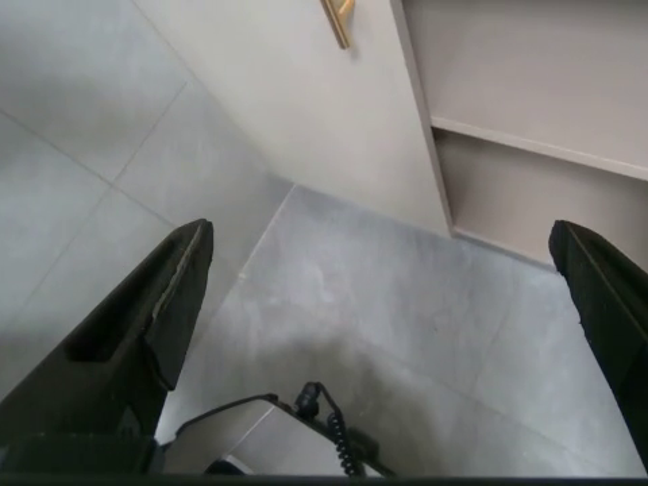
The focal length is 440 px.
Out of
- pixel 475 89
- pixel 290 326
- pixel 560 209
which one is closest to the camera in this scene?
pixel 475 89

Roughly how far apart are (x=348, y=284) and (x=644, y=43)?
0.619m

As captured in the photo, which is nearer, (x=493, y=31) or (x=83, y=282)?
(x=493, y=31)

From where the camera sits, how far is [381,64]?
0.423 m

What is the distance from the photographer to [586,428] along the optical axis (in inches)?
26.15

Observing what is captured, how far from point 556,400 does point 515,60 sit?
20.79 inches

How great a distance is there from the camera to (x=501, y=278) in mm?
801

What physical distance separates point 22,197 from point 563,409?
0.850 m

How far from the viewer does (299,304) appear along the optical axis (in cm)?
93.6

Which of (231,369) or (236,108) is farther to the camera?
(231,369)

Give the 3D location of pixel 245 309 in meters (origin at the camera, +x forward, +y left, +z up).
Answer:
(0.980, 0.170, -0.145)

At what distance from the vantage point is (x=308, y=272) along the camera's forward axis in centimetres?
95.6

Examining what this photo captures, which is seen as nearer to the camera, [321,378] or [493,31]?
[493,31]

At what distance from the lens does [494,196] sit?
0.727 m

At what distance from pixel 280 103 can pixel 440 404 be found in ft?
1.834

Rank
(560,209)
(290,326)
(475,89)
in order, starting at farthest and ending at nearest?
(290,326)
(560,209)
(475,89)

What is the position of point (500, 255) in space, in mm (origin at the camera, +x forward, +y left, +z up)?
(819, -333, -24)

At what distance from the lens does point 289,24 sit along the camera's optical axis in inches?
17.30

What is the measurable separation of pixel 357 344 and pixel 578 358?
386 mm

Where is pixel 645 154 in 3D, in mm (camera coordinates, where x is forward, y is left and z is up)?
(407, -310, 85)

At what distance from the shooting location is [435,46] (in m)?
0.552

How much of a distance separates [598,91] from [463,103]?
0.140 m

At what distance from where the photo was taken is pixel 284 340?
3.017ft
